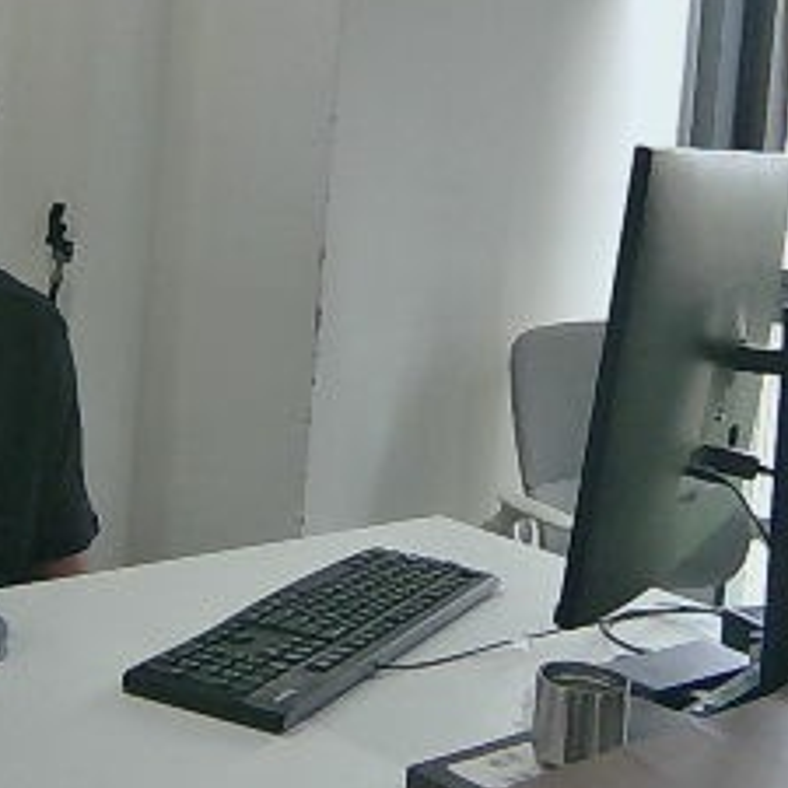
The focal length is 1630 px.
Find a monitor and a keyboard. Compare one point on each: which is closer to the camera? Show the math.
Monitor: pixel (705, 211), depth: about 115.7 cm
Keyboard: pixel (334, 625), depth: about 139.2 cm
Comparison: 115.7 < 139.2
Closer: monitor
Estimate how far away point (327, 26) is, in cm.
248.4
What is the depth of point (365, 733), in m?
1.202
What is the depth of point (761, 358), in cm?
128.1
